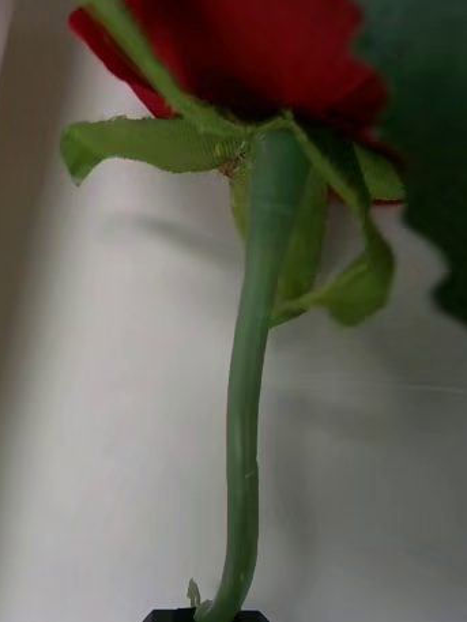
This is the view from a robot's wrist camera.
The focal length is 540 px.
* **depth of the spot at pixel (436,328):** 11 centimetres
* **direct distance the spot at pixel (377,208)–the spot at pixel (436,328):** 3 centimetres
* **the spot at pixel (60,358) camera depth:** 12 centimetres
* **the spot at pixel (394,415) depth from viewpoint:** 11 centimetres
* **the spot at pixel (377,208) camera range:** 11 centimetres
